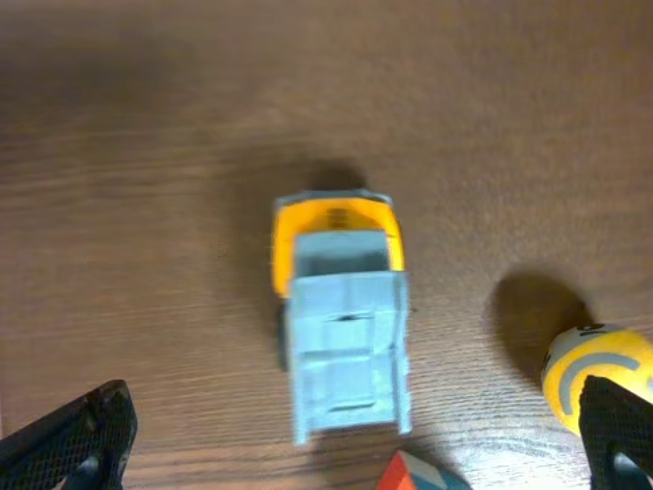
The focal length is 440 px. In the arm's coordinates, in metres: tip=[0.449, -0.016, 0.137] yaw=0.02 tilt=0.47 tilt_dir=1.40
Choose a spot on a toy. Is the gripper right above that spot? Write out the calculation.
Toy: pixel (340, 285)
Spot straight below the gripper: (326, 339)
Error right in the picture: about 0.005 m
Error up in the picture: about 0.022 m
Picture right, in the arm's axes = (cos(yaw), sin(yaw)) = (cos(0.02), sin(0.02)) = (1.000, 0.020)
Picture up, in the arm's axes = (-sin(yaw), cos(yaw)) = (-0.020, 1.000)
Move = error right * picture right + error up * picture up = 0.005 * (1.000, 0.020) + 0.022 * (-0.020, 1.000) = (0.005, 0.022) m
New position = tip + move = (0.449, -0.016) + (0.005, 0.022) = (0.454, 0.006) m
Length of the move = sqrt(0.005^2 + 0.022^2) = 0.023 m
Lined up (within 0.02 m)? 0.023 >= 0.02, so no
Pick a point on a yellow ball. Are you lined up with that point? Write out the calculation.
Yellow ball: pixel (603, 351)
Spot straight below the gripper: (326, 339)
Error right in the picture: about 0.131 m
Error up in the picture: about -0.012 m
Picture right, in the arm's axes = (cos(yaw), sin(yaw)) = (cos(0.02), sin(0.02)) = (1.000, 0.020)
Picture up, in the arm's axes = (-sin(yaw), cos(yaw)) = (-0.020, 1.000)
Move = error right * picture right + error up * picture up = 0.131 * (1.000, 0.020) + (-0.012) * (-0.020, 1.000) = (0.131, -0.009) m
New position = tip + move = (0.449, -0.016) + (0.131, -0.009) = (0.580, -0.025) m
Length of the move = sqrt(0.131^2 + (-0.009)^2) = 0.131 m
Lined up (within 0.02 m)? 0.131 >= 0.02, so no
